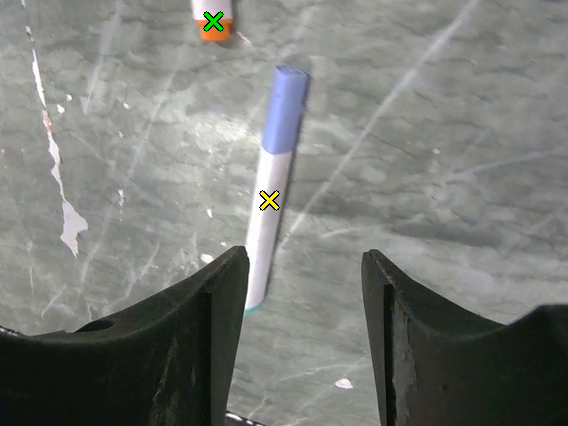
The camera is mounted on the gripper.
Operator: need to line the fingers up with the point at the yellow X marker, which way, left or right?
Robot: left
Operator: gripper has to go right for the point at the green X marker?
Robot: no
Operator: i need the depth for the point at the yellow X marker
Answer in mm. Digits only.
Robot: 167
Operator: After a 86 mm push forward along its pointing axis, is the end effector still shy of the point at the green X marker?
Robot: no
